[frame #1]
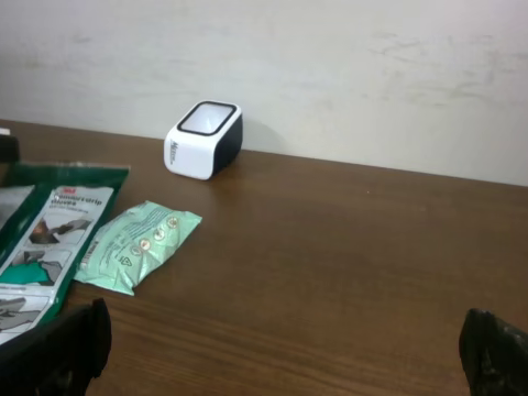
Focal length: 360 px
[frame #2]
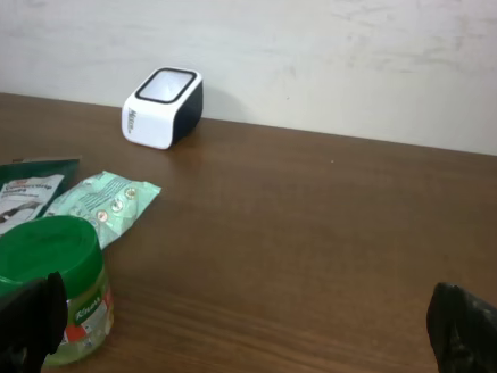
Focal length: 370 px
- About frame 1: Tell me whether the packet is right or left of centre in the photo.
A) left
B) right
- A
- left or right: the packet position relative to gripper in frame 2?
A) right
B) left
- B
